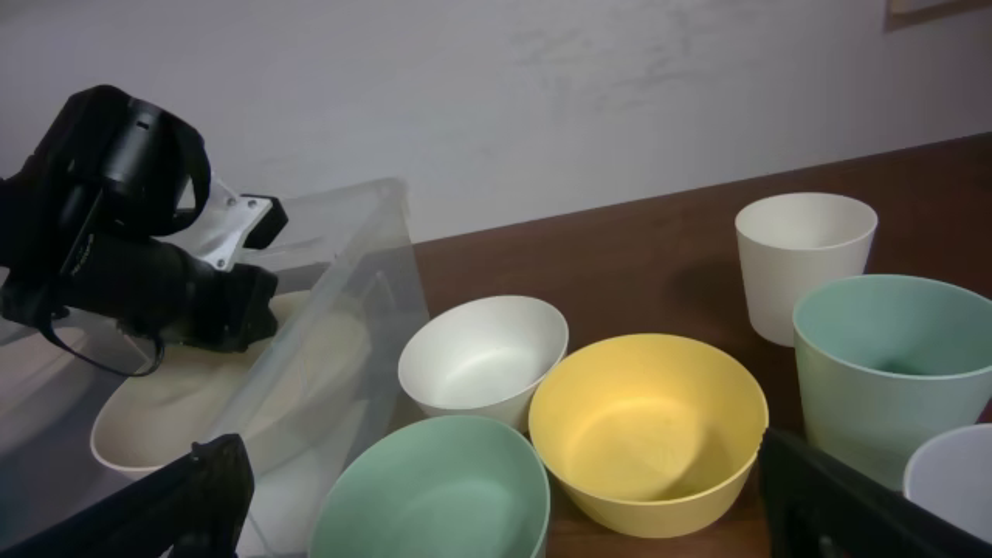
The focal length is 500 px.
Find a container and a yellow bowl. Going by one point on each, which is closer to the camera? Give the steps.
Container: pixel (893, 330), depth ≈ 25.5 cm
Yellow bowl: pixel (648, 409), depth ≈ 31.6 cm
Compare the depths: 25.5 < 31.6
Closer: container
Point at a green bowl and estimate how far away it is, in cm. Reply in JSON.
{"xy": [439, 496], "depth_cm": 29.6}
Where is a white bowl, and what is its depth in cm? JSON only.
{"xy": [481, 357], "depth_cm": 40.2}
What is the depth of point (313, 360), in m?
0.28
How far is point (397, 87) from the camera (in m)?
0.56
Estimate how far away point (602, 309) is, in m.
0.43
